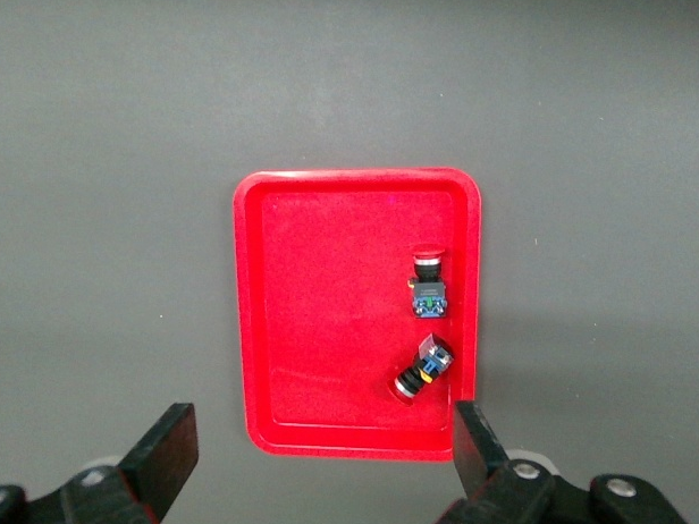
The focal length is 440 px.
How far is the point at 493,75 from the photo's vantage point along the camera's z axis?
0.459m

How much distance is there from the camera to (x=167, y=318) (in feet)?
1.769

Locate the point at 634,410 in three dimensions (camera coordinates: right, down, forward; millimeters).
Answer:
(328, 170, 496)

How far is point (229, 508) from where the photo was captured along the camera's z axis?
0.571 meters

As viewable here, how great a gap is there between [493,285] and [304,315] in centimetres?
21.9

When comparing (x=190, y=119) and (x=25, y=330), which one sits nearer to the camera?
(x=190, y=119)

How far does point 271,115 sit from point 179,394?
359 mm

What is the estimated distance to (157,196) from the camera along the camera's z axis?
1.697ft

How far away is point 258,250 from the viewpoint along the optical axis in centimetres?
50.6

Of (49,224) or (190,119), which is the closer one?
(190,119)

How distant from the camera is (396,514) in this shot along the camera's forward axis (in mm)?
547

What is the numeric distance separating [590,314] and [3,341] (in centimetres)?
72.2

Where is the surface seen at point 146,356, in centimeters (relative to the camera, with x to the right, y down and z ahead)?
(-25.4, 11.9, 55.0)

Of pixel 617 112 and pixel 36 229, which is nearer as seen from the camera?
pixel 617 112

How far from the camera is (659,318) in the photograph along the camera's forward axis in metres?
0.478

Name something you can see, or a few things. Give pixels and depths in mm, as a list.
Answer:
- red tray (327,318): 519 mm

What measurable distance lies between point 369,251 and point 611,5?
1.149ft

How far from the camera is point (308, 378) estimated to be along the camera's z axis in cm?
53.3
